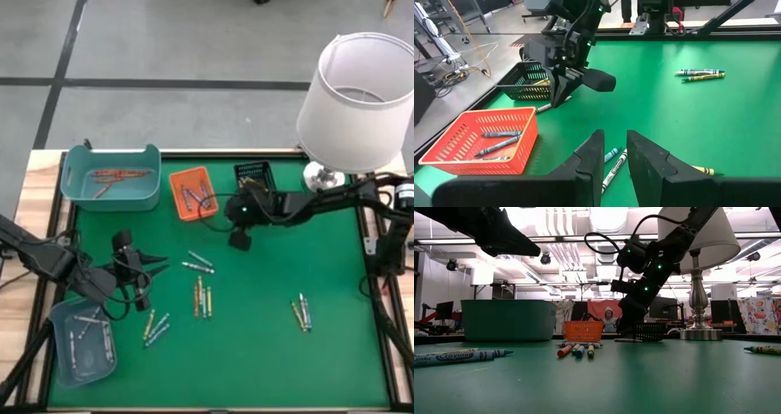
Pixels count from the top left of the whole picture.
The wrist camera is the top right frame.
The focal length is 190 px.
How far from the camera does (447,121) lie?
1853 mm

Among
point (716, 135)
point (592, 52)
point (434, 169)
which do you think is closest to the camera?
point (716, 135)

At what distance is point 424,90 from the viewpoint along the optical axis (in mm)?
2094

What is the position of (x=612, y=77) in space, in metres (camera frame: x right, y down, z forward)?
(0.022, -0.046, 0.312)

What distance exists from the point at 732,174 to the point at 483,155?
39.8 cm

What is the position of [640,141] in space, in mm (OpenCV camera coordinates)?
(19, 17, 87)

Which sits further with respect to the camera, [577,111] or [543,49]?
[577,111]

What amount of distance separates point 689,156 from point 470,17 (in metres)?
4.94

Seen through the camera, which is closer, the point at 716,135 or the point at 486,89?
the point at 716,135

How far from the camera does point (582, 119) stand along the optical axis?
37.3cm

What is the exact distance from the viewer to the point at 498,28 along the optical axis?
13.022ft

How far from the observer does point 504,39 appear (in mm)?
3390

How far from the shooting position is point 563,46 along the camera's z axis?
27.6 centimetres

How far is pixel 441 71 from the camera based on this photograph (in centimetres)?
269.4

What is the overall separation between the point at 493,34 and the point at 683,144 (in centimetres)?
441.7

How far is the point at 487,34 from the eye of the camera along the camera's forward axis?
148.82 inches

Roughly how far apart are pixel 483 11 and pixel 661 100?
218.03 inches
